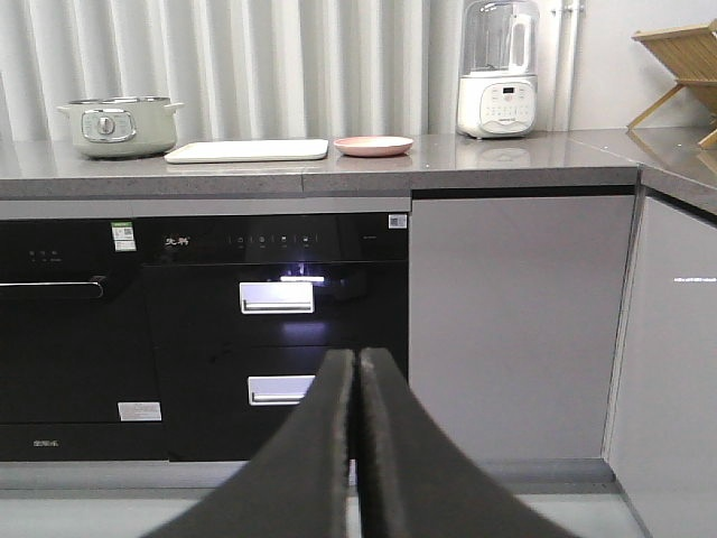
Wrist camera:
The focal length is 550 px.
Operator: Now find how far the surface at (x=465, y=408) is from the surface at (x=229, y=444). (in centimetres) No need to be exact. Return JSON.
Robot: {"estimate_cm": 56}
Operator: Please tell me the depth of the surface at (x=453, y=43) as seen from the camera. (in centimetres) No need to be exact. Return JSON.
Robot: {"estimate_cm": 160}
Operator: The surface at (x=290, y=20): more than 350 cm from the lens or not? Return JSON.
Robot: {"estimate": false}
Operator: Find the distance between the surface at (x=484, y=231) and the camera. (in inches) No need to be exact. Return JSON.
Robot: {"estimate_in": 45}
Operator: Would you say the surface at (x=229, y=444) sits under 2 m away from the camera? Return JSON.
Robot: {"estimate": true}
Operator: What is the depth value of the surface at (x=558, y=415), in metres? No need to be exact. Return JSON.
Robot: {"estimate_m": 1.34}
